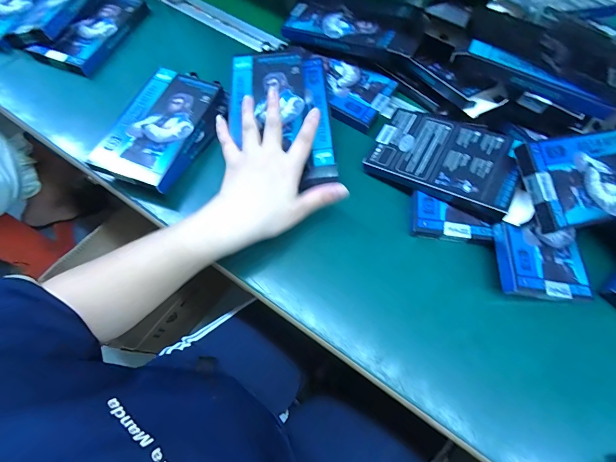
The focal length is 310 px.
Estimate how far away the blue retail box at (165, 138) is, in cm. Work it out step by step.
Endpoints: (204, 80), (124, 180)
Real span: about 16.2 cm
Span in the image = sqrt((204 - 124)^2 + (180 - 80)^2) = 128 px
Distance from the camera = focal length * real span / span in the image = 310 * 16.2 / 128 = 39.2 cm
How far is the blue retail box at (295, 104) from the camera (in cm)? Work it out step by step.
Endpoints: (301, 54), (301, 191)
Real span: about 17.1 cm
Span in the image = 191 - 54 = 137 px
Distance from the camera = focal length * real span / span in the image = 310 * 17.1 / 137 = 38.7 cm
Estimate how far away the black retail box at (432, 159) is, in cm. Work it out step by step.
Endpoints: (378, 133), (516, 188)
Real span: about 17.8 cm
Span in the image = sqrt((516 - 378)^2 + (188 - 133)^2) = 149 px
Distance from the camera = focal length * real span / span in the image = 310 * 17.8 / 149 = 37.0 cm
